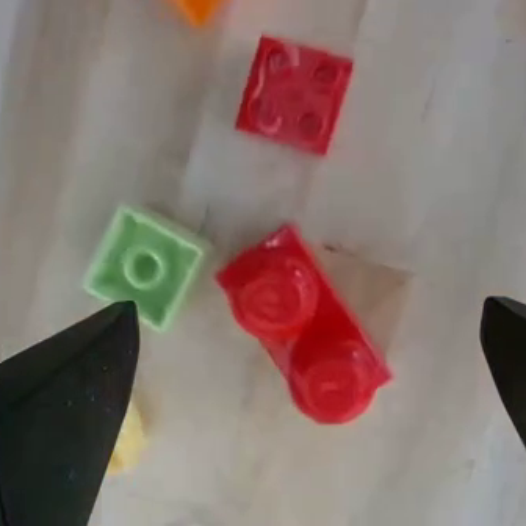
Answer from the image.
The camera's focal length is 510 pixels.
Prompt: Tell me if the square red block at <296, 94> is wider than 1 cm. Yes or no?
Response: yes

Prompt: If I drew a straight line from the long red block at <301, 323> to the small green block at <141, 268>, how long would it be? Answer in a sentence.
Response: Measured point to point, the long red block at <301, 323> and the small green block at <141, 268> are 6 cm apart.

